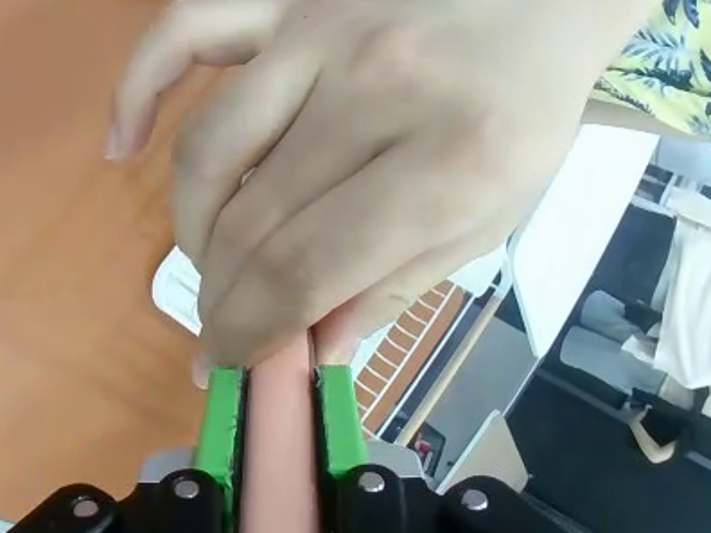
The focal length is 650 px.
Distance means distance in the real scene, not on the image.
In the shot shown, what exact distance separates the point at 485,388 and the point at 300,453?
4.283 metres

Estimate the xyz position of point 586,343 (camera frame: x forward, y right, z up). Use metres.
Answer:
(2.830, 1.052, -0.354)

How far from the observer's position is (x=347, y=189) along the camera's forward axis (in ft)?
0.538

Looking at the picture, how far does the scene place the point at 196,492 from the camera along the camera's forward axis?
3.90 inches

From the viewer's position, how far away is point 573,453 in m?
4.431

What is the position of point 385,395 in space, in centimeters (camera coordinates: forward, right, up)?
(104.3, 5.0, -20.9)

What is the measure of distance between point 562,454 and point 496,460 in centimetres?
267.5

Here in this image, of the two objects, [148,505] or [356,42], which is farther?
[356,42]

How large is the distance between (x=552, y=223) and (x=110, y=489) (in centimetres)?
93.4

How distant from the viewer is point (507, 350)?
424.8 centimetres

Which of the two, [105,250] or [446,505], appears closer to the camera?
[446,505]

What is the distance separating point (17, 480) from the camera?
527 mm

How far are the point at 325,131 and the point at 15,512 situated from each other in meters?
0.560

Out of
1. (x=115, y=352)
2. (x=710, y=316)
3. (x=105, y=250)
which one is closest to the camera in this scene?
(x=105, y=250)

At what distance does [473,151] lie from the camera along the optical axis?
159 mm

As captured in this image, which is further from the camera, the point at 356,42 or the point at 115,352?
the point at 115,352

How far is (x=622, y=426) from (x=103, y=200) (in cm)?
457.5

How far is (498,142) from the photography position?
0.160m

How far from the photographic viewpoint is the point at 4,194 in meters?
0.416

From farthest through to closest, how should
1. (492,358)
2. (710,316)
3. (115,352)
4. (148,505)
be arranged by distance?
(492,358) > (710,316) > (115,352) > (148,505)

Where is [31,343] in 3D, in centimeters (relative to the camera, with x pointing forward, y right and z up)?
(48.5, -26.3, -6.6)

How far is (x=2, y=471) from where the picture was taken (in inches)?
20.08

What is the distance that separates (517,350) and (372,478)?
447.6cm
